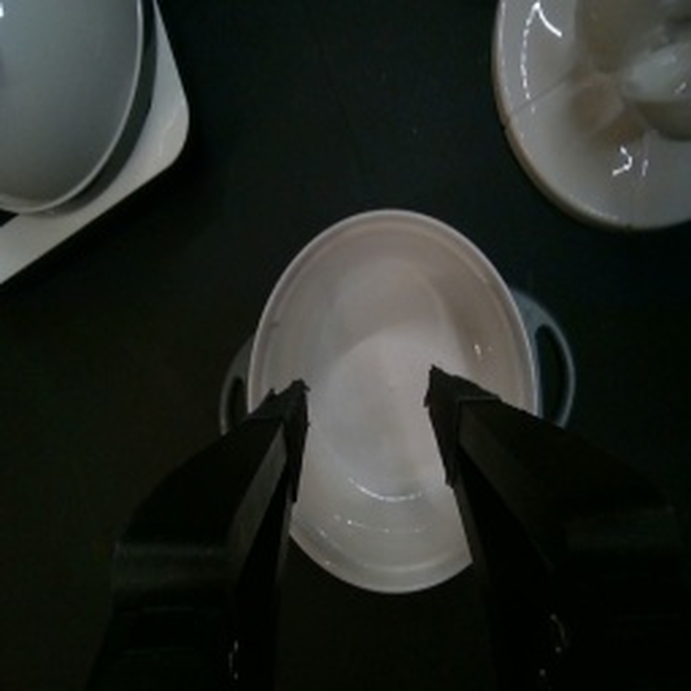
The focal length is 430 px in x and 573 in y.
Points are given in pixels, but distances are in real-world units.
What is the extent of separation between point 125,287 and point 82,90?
77 mm

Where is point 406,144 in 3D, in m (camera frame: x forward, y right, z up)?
(0.224, 0.031, 0.079)

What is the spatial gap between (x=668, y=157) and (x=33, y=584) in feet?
1.25

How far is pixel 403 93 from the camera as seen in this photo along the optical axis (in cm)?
22.4

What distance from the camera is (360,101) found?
0.744 feet

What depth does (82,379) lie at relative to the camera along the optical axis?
0.24 metres

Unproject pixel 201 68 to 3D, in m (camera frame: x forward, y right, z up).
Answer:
(0.238, -0.083, 0.116)

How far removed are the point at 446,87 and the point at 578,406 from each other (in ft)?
0.46

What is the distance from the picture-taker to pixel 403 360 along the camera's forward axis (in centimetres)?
21.7

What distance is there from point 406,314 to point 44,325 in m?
0.21

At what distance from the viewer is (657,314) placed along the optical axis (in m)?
0.21

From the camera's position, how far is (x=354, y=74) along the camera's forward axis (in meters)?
0.23

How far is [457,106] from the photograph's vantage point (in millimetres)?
221

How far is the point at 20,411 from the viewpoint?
0.25m
